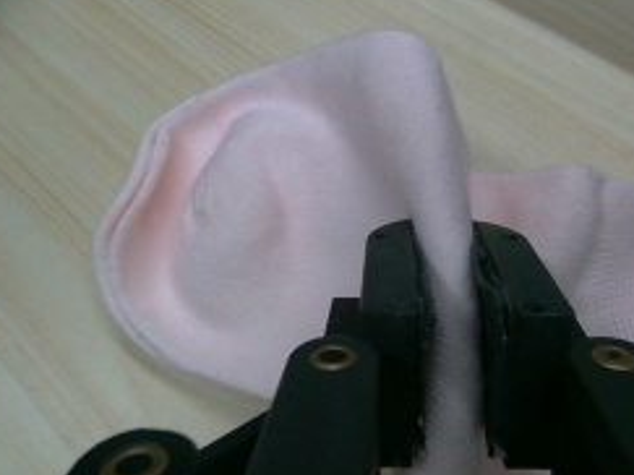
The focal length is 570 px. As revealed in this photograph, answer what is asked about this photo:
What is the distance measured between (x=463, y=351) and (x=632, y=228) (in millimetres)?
50

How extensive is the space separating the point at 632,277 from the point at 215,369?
0.09m

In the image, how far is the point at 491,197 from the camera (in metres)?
0.13

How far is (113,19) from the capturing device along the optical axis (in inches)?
7.64

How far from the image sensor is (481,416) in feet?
0.27

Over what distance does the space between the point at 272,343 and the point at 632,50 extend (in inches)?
5.16

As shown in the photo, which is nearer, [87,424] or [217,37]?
[87,424]

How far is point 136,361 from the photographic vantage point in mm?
141

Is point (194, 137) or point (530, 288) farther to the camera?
point (194, 137)

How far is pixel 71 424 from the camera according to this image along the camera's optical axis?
0.14m

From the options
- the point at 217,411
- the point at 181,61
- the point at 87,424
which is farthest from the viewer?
the point at 181,61

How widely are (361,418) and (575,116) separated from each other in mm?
123

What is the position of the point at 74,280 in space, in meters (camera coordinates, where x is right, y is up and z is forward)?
(-0.061, -0.011, 0.155)

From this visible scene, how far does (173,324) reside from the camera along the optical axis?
126 mm

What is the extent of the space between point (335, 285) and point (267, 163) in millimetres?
37

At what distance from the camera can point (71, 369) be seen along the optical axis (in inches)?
5.68

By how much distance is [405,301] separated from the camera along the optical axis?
76mm

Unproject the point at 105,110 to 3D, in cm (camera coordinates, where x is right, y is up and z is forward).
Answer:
(-6.2, 3.8, 17.8)

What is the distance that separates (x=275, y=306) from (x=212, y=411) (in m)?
0.02

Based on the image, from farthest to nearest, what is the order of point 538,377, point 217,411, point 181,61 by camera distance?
point 181,61 > point 217,411 > point 538,377

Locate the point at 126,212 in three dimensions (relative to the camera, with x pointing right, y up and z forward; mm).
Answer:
(-46, 6, 145)

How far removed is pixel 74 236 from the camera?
6.32 inches
